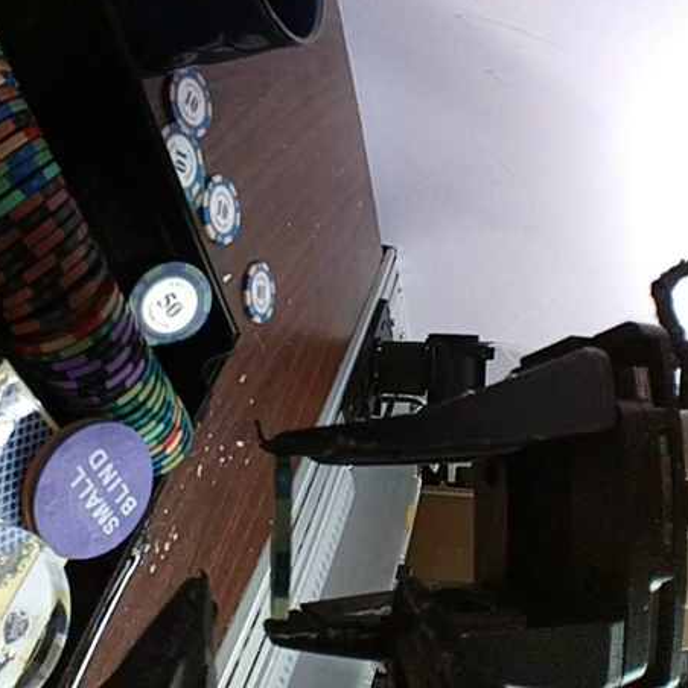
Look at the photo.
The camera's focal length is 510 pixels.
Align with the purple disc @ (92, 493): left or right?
That's left.
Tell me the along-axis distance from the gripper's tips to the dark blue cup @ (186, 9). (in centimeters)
Roughly 12.0 cm ahead of the tips.
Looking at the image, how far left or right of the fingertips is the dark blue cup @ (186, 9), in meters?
Approximately 0.041 m left.
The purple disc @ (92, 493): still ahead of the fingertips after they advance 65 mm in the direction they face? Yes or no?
no
